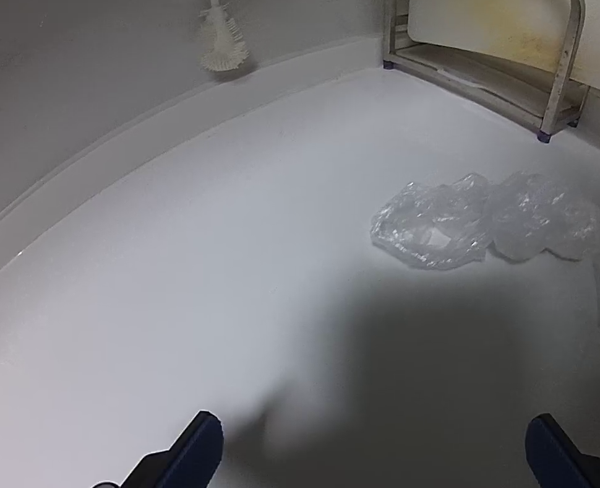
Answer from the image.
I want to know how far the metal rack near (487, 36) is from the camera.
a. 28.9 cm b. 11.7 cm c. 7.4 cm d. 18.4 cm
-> a.
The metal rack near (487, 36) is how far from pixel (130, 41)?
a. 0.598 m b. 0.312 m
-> b.
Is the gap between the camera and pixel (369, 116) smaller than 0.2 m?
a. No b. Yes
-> a.
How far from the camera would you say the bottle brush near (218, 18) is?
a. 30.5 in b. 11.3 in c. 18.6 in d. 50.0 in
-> b.
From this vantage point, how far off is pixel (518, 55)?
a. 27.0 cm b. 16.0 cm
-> a.
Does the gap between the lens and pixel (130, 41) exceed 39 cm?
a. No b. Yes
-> a.
